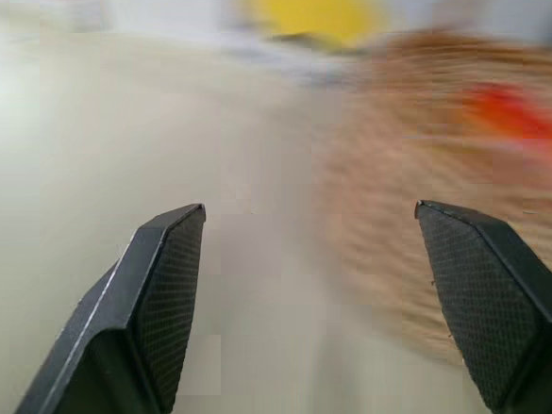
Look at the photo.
Q: How far is the point at (171, 291) from me, looking through this camera?
A: Approx. 73 mm
Q: How distant is the point at (164, 257) from the point at (187, 274)?
A: Approx. 15 mm
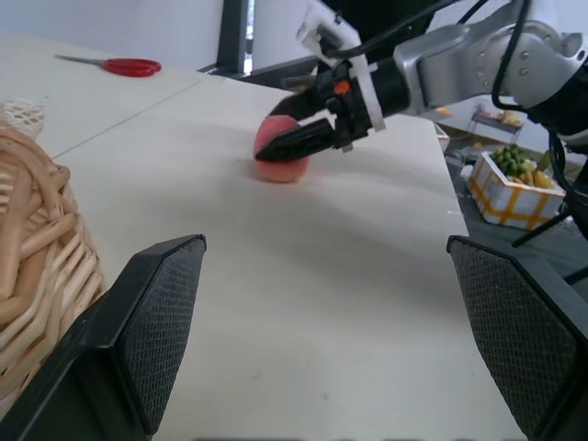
Q: How far is the point at (201, 215) from me, looking through this camera?
A: Approx. 293 mm
Q: How distant is the point at (201, 215) from the point at (255, 193)?
A: Approx. 61 mm
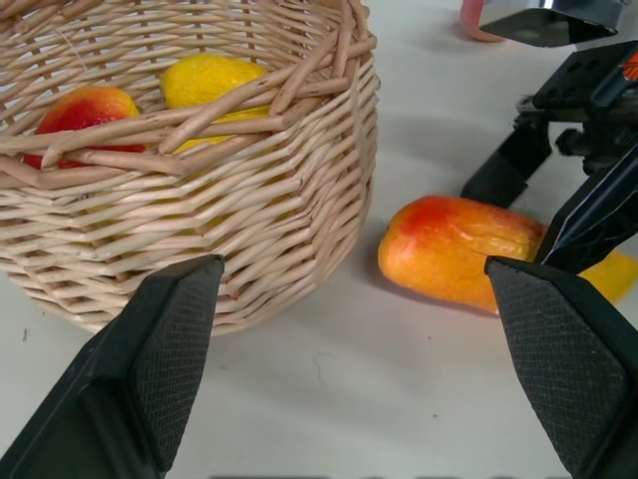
Q: How far is the point at (608, 90) from me, looking through this camera?
A: Approx. 158 mm
Q: How distant is the point at (310, 166) from the point at (608, 90)?
A: Approx. 126 mm
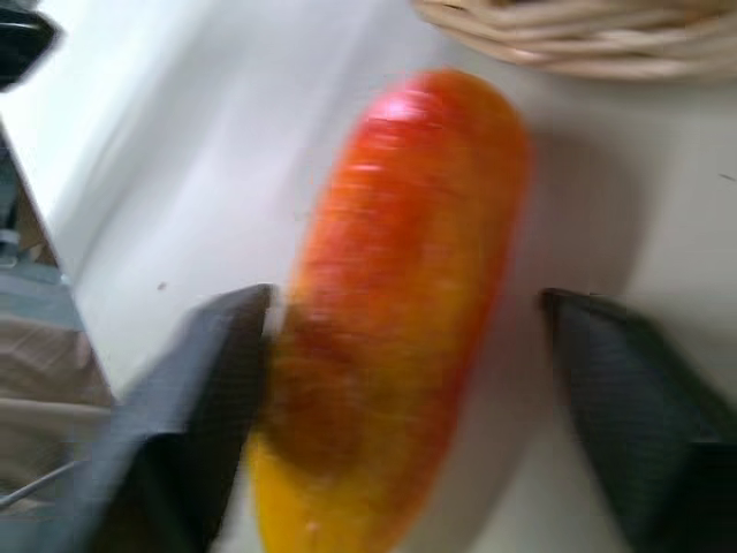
Q: How far is the point at (689, 297) from me, looking through this camera?
A: Approx. 91 mm
Q: How distant is the point at (238, 334) from the point at (585, 452)?
A: Approx. 62 mm
